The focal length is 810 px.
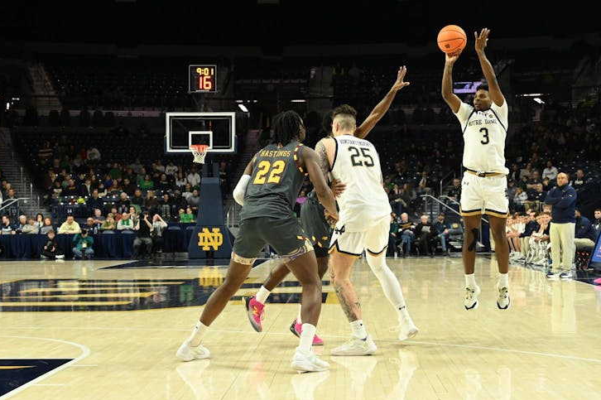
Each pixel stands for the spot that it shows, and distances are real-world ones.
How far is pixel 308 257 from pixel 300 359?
0.75 metres

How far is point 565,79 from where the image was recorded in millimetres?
33740

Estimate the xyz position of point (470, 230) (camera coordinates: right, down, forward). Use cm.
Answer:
(182, 33, 856)

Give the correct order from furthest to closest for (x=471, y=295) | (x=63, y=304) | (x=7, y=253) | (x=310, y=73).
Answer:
1. (x=310, y=73)
2. (x=7, y=253)
3. (x=63, y=304)
4. (x=471, y=295)

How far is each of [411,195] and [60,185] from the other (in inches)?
480

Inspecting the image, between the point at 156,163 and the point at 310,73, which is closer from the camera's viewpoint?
the point at 156,163

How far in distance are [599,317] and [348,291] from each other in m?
3.63

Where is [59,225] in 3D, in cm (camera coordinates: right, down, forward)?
(-755, 80, 2576)

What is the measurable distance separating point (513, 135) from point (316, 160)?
2728cm

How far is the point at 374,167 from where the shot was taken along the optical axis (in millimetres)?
6926

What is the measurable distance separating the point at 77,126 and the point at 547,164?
18722mm

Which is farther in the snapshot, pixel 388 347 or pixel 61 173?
pixel 61 173

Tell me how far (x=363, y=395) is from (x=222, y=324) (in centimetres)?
384

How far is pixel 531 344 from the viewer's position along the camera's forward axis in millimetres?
7094

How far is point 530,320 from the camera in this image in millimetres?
8701

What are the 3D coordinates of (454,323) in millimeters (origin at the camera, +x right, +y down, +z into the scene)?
(1650, 1318, 8601)

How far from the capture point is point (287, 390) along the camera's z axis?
210 inches

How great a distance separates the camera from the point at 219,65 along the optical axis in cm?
3654

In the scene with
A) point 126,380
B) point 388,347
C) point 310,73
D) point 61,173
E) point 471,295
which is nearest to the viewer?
point 126,380

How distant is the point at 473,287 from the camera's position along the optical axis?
332 inches

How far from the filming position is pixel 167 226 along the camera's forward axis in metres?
23.7

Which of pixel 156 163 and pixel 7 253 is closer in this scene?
pixel 7 253

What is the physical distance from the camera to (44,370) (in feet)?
20.2
